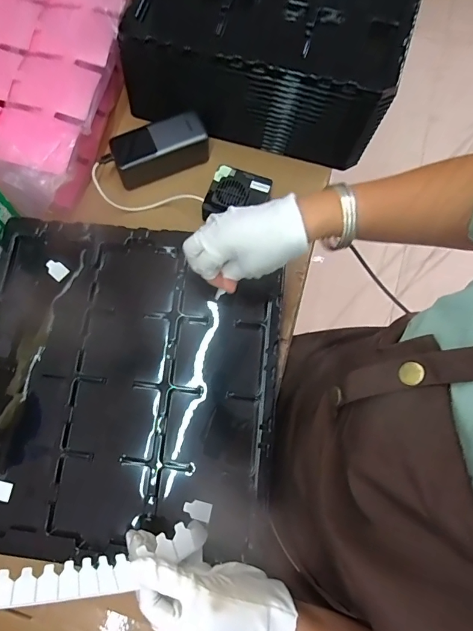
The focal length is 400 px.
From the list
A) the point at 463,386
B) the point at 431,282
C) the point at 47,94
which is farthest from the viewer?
the point at 431,282

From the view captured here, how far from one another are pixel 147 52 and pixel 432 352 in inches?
19.14

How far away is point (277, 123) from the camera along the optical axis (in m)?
0.58

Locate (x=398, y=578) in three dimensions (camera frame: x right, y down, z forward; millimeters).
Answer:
(107, 181, 276)

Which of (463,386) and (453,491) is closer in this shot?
(453,491)

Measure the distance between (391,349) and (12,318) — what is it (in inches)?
15.99

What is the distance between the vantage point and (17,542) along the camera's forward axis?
0.37m

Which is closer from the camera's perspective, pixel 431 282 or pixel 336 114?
pixel 336 114

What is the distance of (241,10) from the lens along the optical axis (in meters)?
0.55

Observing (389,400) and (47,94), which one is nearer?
(389,400)

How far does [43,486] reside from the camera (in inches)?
15.70

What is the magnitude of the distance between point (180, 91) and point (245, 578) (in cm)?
57.7

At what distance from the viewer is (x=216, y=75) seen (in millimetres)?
528

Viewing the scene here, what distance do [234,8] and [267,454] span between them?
538 millimetres

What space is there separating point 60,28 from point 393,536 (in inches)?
26.86

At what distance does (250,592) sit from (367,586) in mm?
94

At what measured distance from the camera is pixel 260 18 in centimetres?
55.7

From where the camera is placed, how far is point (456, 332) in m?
0.29

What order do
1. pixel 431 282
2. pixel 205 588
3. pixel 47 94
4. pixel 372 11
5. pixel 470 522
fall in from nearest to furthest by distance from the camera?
pixel 470 522 < pixel 205 588 < pixel 47 94 < pixel 372 11 < pixel 431 282

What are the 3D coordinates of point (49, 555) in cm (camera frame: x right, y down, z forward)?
(-19.6, 25.1, 37.5)

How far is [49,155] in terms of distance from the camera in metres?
0.47

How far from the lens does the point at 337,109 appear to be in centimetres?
54.0

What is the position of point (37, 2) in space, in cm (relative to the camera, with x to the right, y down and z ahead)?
(-27.4, -41.3, 55.0)
